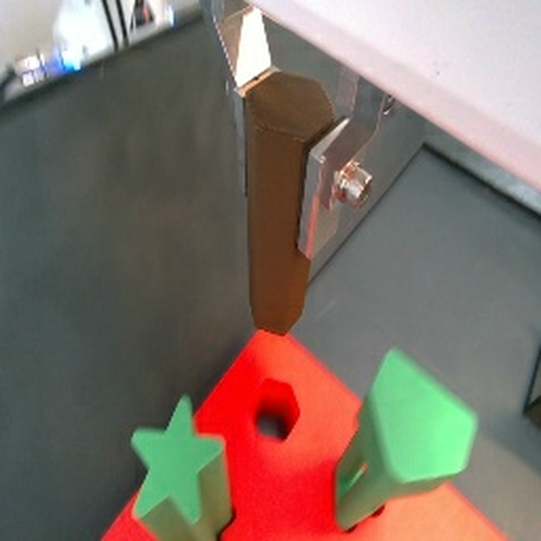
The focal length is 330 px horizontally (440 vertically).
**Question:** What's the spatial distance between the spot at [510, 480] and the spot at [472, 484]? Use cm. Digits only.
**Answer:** 3.3

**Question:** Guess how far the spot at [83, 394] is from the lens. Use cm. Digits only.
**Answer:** 22.1

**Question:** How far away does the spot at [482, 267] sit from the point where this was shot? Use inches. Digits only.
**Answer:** 15.0

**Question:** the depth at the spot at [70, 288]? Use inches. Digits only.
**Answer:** 8.5

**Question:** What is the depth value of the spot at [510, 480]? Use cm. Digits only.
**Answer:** 26.9

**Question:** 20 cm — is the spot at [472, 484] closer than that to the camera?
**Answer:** no

